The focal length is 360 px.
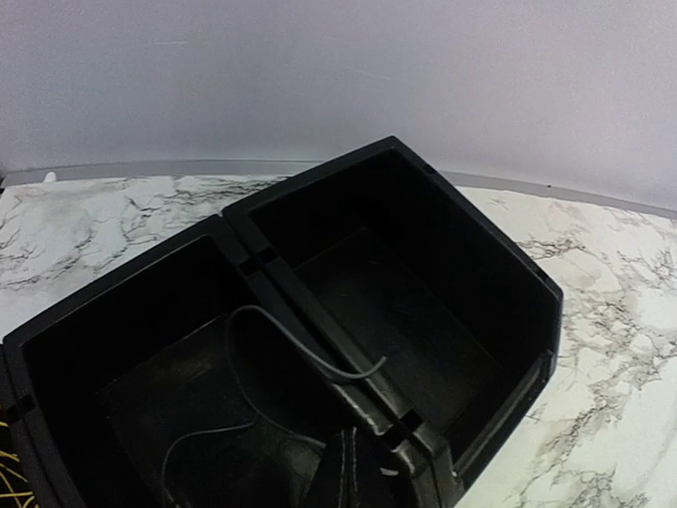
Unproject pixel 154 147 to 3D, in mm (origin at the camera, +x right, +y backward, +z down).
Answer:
(-167, -290, -97)

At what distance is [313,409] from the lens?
159 mm

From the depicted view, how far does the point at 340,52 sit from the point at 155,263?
200 mm

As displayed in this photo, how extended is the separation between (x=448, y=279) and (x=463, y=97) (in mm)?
166

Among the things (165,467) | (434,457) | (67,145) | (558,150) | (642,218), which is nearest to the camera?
(434,457)

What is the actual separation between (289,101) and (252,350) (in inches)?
7.65

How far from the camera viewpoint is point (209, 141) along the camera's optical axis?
0.970ft

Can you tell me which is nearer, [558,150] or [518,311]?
[518,311]

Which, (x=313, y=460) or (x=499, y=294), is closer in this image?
(x=313, y=460)

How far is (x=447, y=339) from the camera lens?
0.230m

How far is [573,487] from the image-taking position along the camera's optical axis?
7.03 inches

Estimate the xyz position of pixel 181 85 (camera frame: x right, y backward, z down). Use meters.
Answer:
(-0.124, -0.245, -0.133)

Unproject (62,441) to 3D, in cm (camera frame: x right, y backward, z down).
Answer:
(-10.8, -9.9, 7.2)

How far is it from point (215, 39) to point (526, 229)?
1.024ft

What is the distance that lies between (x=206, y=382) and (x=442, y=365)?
0.479ft

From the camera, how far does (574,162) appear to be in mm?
352

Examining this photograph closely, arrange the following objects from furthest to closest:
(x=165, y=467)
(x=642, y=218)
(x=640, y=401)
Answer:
(x=642, y=218), (x=640, y=401), (x=165, y=467)

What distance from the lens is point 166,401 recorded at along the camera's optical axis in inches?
7.00

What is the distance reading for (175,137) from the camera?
28.5 cm

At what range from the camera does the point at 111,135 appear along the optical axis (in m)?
0.268

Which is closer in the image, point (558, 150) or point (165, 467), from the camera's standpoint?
point (165, 467)

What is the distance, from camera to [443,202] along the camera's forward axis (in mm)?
200

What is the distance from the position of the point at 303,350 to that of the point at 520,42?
0.926 ft
